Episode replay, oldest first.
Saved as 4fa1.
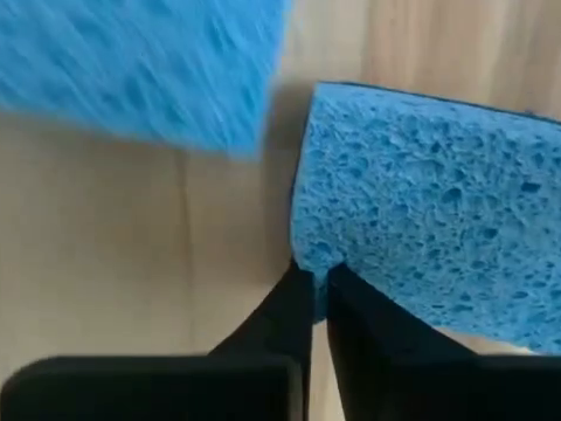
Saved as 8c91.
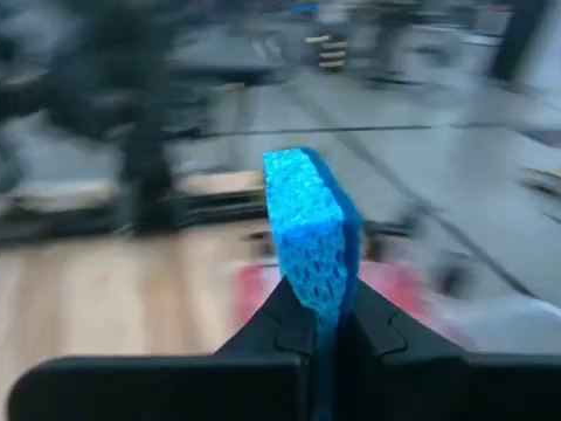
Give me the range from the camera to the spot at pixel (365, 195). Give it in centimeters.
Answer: 250.5
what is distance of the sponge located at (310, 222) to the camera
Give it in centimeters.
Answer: 7.2
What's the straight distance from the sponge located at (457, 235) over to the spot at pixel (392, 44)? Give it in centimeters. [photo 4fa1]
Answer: 4.9
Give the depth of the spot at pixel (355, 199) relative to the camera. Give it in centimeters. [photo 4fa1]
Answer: 9.2
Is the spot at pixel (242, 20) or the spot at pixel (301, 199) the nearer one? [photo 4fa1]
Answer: spot at pixel (242, 20)
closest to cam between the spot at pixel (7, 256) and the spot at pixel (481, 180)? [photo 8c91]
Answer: spot at pixel (7, 256)
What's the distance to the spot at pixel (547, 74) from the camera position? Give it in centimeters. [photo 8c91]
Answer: 407.8
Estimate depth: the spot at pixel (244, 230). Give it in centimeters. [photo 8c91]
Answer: 67.3
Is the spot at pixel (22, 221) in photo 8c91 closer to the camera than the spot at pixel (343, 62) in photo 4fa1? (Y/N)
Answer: N
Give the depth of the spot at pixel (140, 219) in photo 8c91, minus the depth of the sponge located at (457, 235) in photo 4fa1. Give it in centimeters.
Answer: 53.2
